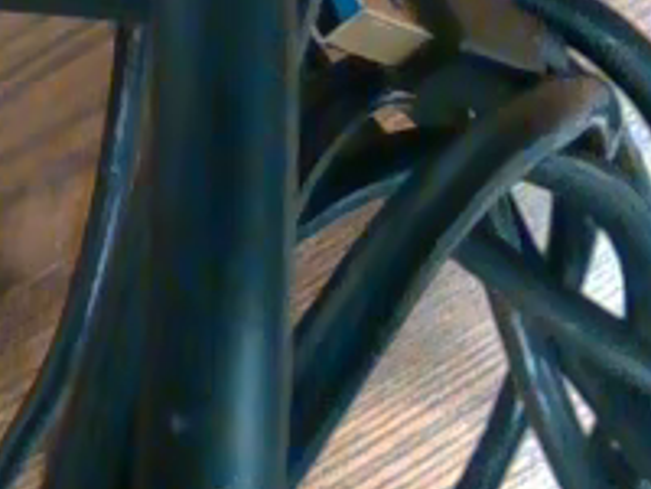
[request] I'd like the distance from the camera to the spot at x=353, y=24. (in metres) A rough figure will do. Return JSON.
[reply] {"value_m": 0.12}
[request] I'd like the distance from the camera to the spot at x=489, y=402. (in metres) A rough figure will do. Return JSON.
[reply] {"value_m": 0.21}
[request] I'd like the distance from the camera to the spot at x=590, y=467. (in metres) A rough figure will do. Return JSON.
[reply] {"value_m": 0.15}
